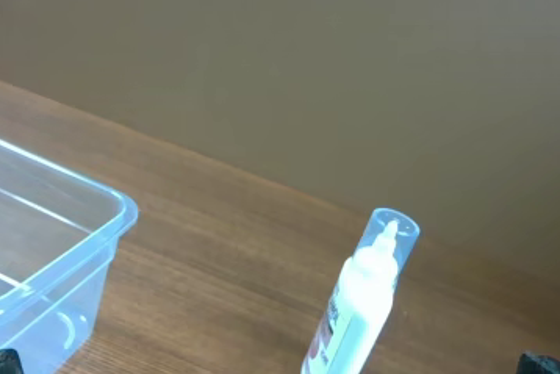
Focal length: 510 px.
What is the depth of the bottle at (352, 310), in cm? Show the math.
True span ≈ 3.5 cm
Edge pixels: (330, 301), (382, 323)
Apparent span = √((382 - 330)² + (323 - 301)²) = 56 px
Distance from the camera = focal length × true span / apparent span = 510 × 3.5 / 56 = 31.9 cm
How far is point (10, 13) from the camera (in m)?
0.614
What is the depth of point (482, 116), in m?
0.558
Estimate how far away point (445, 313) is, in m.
0.492
